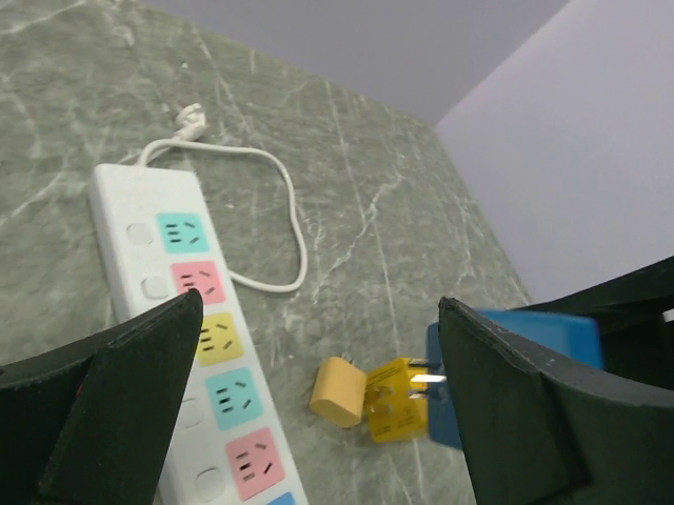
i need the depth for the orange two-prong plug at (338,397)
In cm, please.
Somewhere near 33.0 centimetres.
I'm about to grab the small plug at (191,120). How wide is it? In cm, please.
I'd put it at 2.9 centimetres.
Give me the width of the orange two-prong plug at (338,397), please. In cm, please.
About 4.3 centimetres, judging by the image.
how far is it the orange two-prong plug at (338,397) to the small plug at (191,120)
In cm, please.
It's about 29.0 centimetres.
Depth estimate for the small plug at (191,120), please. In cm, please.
39.7 centimetres, roughly.
